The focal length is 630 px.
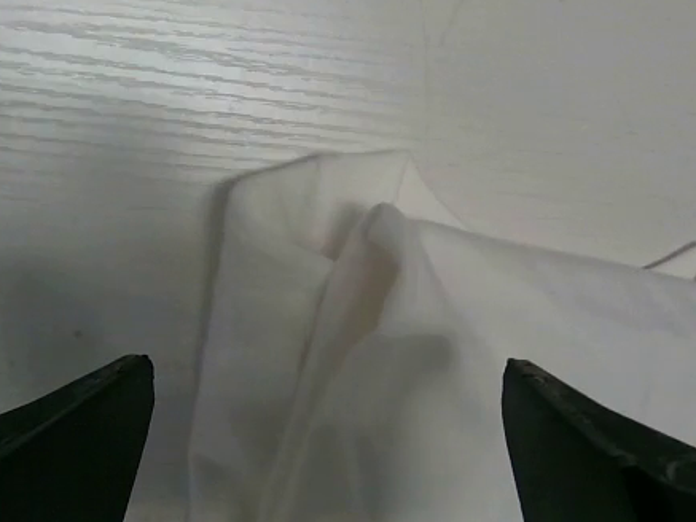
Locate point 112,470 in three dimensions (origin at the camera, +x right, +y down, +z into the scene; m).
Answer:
(-0.048, 0.043, 0.124)

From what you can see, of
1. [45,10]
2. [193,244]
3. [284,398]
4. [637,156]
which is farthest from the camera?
[637,156]

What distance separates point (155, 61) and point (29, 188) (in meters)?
0.050

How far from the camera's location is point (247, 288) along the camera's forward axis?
20.0 centimetres

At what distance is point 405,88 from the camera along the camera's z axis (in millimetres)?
204

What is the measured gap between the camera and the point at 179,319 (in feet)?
0.638

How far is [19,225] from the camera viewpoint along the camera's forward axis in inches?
6.88

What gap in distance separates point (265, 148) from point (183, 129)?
24 millimetres

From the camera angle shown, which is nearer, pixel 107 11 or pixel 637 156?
pixel 107 11

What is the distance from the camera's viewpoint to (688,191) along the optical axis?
251mm

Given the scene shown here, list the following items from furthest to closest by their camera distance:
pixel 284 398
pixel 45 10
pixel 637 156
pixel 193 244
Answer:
pixel 637 156, pixel 284 398, pixel 193 244, pixel 45 10

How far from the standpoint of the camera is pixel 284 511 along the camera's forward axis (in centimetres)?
20.2

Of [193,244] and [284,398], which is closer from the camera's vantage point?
[193,244]

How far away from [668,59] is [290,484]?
0.205 meters

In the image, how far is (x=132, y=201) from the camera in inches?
7.23

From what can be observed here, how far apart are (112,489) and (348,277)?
101 millimetres

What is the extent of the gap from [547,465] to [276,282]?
113mm

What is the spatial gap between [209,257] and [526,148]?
116mm

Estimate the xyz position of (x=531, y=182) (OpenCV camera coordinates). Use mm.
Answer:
(66, -28, 227)

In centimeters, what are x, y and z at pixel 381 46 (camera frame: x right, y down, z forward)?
(1.0, -6.6, 19.9)

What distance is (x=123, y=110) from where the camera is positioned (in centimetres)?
17.8

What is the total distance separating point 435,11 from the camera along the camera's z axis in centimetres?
20.3

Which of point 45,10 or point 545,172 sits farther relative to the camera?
point 545,172
